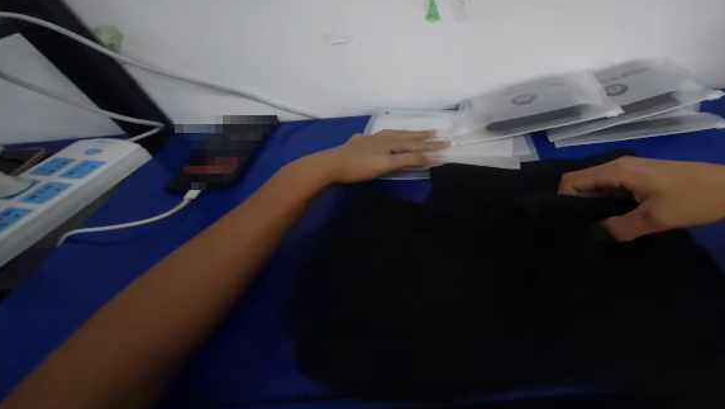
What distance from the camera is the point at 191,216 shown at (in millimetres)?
511

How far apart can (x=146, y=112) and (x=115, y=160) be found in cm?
8.6

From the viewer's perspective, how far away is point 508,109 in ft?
1.42

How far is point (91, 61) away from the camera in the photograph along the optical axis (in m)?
0.53

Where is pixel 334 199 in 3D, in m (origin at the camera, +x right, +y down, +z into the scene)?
(-0.023, -0.009, 0.413)

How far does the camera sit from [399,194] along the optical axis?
0.43 metres

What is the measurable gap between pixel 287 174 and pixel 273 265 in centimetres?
9.5

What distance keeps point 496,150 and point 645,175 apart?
215mm

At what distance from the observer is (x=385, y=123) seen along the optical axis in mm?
533

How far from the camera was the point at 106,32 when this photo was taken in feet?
1.62

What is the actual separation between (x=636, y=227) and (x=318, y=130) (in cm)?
45.3

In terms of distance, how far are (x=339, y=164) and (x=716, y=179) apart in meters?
0.30

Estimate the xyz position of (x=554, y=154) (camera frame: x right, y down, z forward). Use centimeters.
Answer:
(21.5, -6.6, 42.9)

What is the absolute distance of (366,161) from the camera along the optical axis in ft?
1.28

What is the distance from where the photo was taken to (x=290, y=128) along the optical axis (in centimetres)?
61.3

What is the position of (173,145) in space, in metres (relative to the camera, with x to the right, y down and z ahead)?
(-0.238, -0.108, 0.599)

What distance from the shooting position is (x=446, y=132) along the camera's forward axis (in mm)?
493
